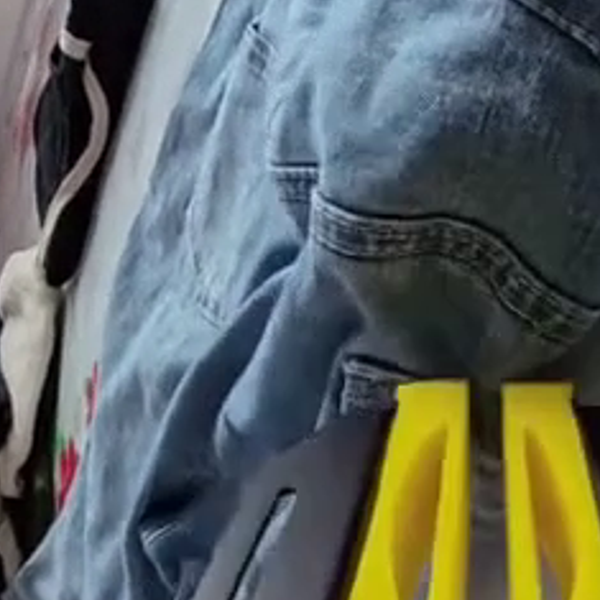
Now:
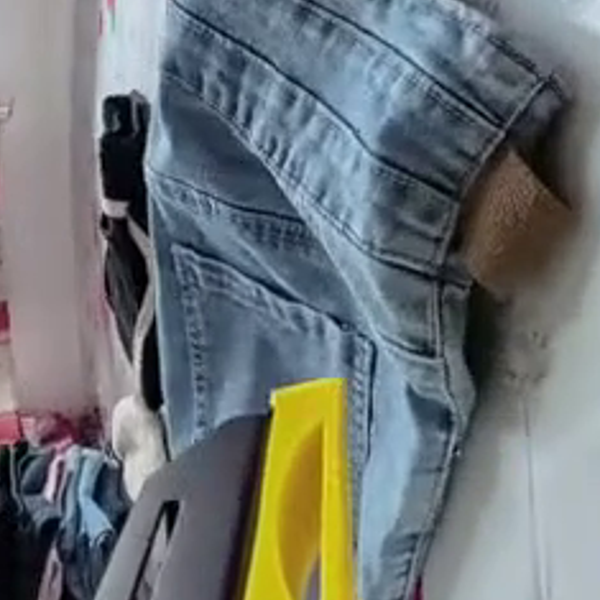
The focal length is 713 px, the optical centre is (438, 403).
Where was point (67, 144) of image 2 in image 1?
out of view
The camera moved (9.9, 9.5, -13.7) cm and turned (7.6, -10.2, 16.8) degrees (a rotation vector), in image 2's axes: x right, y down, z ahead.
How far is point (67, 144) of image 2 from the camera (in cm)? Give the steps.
In image 1: out of view, so can't triangulate
Depth: about 219.0 cm
